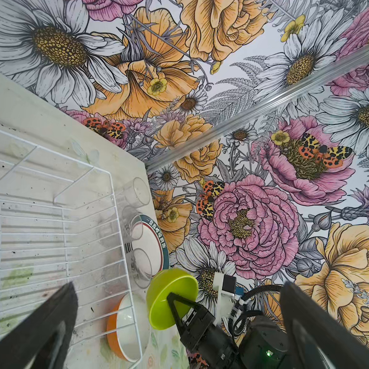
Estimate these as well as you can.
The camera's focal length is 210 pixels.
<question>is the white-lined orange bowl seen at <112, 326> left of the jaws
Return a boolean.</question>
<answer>True</answer>
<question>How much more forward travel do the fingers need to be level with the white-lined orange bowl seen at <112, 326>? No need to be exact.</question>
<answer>Roughly 0.19m ahead of the tips.</answer>
